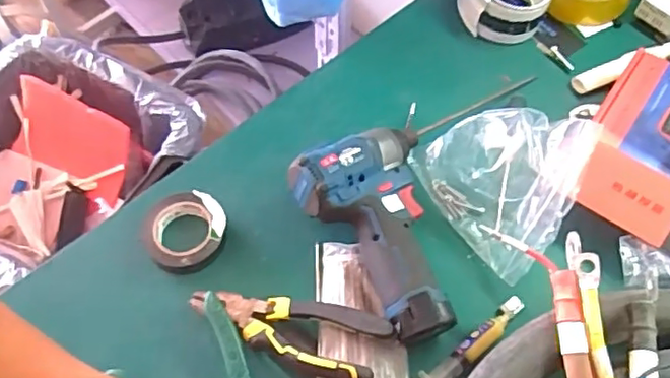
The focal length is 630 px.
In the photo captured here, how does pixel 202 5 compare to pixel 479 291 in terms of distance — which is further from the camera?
pixel 202 5

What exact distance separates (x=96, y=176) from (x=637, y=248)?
85.0 cm

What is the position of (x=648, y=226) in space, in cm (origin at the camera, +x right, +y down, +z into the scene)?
(26.9, 3.2, 53.7)

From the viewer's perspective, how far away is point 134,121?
110.5 centimetres

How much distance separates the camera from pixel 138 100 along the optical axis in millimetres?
1056

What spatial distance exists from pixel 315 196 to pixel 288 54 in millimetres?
1176

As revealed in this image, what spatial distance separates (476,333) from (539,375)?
8.3 centimetres

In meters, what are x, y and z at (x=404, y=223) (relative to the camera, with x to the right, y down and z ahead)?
(0.059, 0.029, 0.529)

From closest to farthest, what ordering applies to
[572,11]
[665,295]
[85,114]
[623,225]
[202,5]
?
[665,295]
[623,225]
[572,11]
[85,114]
[202,5]

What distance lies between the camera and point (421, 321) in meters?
0.49

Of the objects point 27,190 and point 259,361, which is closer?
point 259,361

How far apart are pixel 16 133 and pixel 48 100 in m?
0.15

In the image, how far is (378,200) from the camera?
1.764ft

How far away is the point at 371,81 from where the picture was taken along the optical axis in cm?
67.8

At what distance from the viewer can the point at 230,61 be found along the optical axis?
5.014 ft

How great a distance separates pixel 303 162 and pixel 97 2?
1.65 m

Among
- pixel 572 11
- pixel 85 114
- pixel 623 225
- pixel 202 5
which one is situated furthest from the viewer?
pixel 202 5

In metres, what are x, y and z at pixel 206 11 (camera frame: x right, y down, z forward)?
(-0.318, -0.438, 1.546)

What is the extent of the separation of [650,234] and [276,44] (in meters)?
1.25

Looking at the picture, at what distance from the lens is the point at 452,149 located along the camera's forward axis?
572 millimetres

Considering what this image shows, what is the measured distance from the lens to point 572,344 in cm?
43.9

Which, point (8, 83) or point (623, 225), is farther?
point (8, 83)

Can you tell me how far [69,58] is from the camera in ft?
3.64
